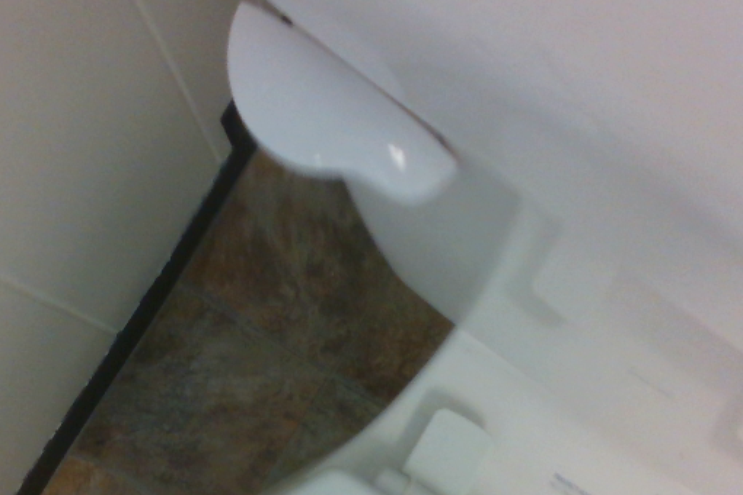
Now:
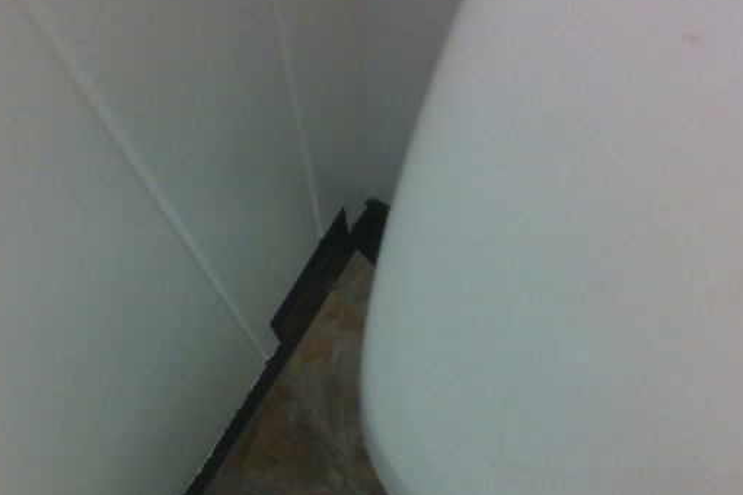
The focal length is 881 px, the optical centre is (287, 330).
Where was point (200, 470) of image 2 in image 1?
[160, 275]
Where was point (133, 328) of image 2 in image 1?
[83, 71]
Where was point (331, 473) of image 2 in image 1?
[284, 288]
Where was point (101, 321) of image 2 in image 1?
[52, 49]
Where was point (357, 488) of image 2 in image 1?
[308, 301]
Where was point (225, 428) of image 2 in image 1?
[183, 234]
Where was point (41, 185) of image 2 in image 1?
out of view
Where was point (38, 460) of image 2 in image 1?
[0, 184]
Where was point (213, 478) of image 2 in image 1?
[174, 292]
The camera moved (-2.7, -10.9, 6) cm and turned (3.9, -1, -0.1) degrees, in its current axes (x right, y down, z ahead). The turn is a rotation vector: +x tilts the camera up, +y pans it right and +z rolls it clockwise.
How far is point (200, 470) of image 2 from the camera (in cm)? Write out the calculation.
Same point in image 1: (160, 275)
Lens distortion: small
Without the rotation = (160, 275) rotated by (-3.9, 1, 0.1) degrees = (176, 335)
Shift in y = 335 - 470 = -135 px
Pixels from centre = 335 - 330 = 5 px
Depth = (focal length * move down - pixels from centre * move ahead) / shift = (881 * (-10.9) - 5 * 6) / (-135) = (-9602.9 - 30) / (-135) = -9632.9 / (-135) = 71.4 cm
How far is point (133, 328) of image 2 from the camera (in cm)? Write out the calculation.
Same point in image 1: (83, 71)
Lens distortion: small
Without the rotation = (83, 71) rotated by (-3.9, 1, 0.1) degrees = (103, 135)
Shift in y = 135 - 328 = -193 px
Pixels from centre = 135 - 330 = -195 px
Depth = (focal length * move down - pixels from centre * move ahead) / shift = (881 * (-10.9) - (-195) * 6) / (-193) = (-9602.9 - (-1170)) / (-193) = -8432.9 / (-193) = 43.7 cm
